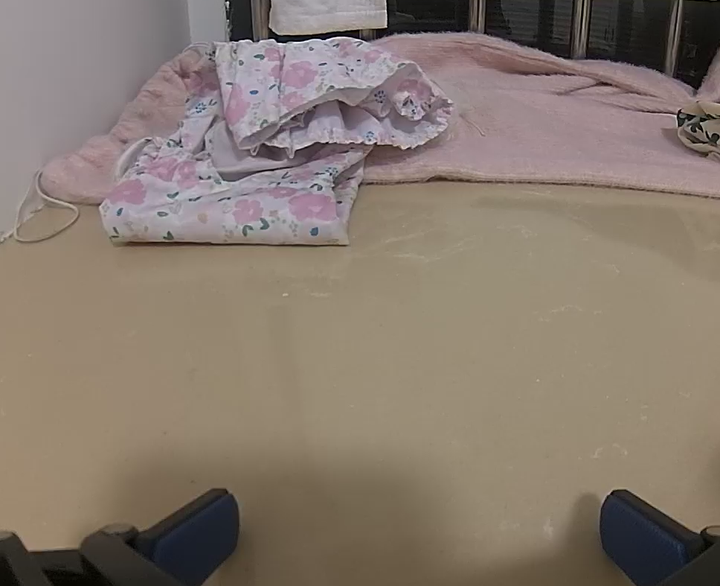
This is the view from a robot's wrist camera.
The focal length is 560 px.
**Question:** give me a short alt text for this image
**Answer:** gripper jaws facing some fabric on a tan surface.

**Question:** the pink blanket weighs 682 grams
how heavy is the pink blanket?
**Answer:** 682 grams

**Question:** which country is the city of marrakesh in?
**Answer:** marrakesh is in morocco.

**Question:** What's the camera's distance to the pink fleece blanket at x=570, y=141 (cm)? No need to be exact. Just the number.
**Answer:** 41

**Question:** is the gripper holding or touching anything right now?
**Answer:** no, the jaws are open with nothing between them.

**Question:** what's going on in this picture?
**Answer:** a folded floral fabric item and a pink blanket lie at the far side of a plain tan surface, with two dark gripper jaws in the foreground.

